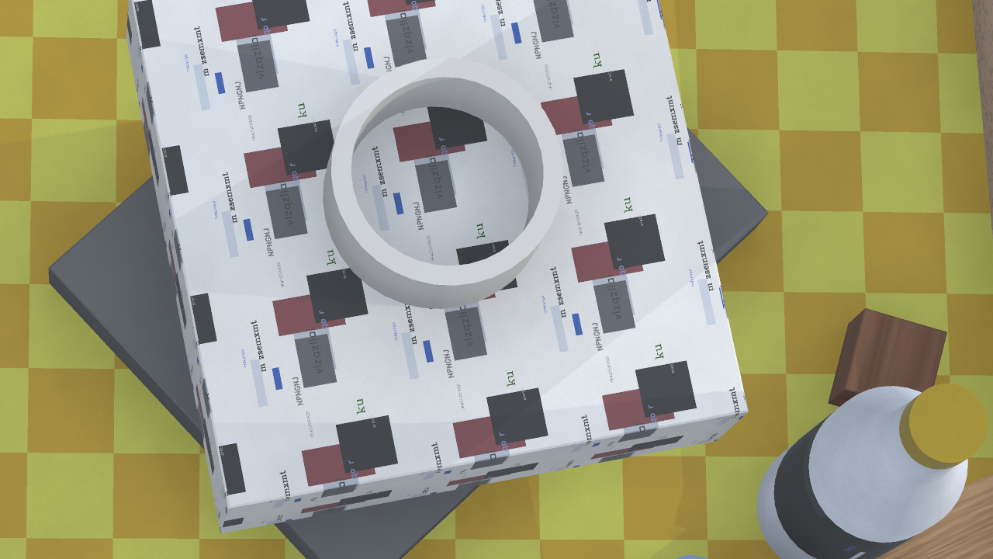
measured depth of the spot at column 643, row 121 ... 1.51 m
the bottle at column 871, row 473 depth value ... 1.43 m
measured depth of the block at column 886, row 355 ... 1.58 m
